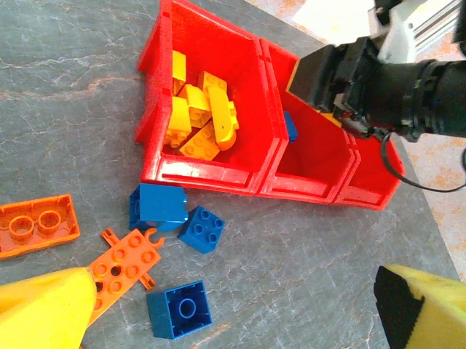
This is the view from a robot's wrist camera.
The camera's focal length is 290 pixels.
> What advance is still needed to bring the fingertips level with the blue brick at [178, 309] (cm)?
7.0 cm
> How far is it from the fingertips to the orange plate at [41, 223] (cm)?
16.1 cm
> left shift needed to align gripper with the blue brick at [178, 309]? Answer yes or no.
Yes
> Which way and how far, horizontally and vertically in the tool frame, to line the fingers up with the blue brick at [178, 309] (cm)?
3.8 cm to the left / 10.1 cm down
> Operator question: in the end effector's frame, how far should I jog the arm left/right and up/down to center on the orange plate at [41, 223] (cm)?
13.0 cm to the left / 4.1 cm down
